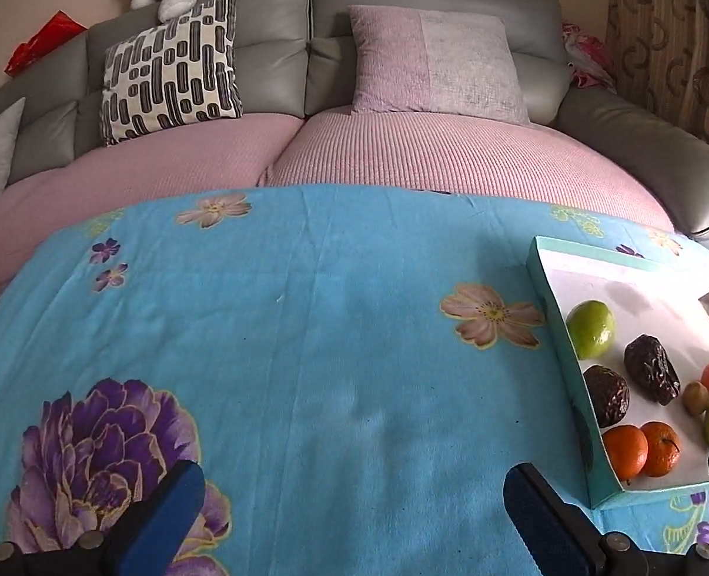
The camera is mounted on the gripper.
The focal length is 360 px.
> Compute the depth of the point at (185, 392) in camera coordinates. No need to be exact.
21 centimetres
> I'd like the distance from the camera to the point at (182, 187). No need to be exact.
50 centimetres
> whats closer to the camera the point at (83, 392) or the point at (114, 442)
the point at (114, 442)
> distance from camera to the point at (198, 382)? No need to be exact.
21 centimetres
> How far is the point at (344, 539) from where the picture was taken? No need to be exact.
14 centimetres
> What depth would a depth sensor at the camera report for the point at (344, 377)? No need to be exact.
22 centimetres
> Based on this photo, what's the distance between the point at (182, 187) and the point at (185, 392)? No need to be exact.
40 centimetres
